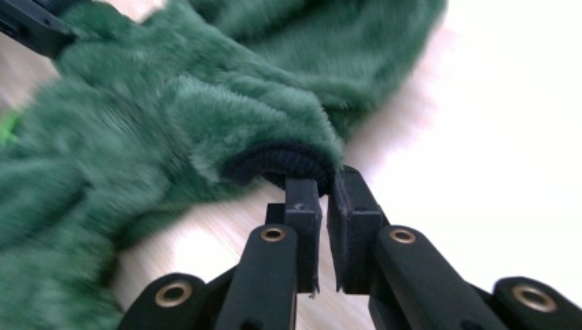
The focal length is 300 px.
> Q: distance between the spot at (523, 146) and the spot at (504, 109)? In centimetres, please. Roughly is fine.
The distance is about 2cm.
> Range to the spot at (266, 250)? In centimetres, please. Roughly is fine.
It's roughly 6cm from the lens.
> I'd like to know the distance between the spot at (266, 250) and the spot at (424, 63). In centimetres, please. Roughly is fine.
That's roughly 15cm.
> Give me the depth of the spot at (504, 109). In centimetres, please. Roughly is fine.
I'd say 14cm.
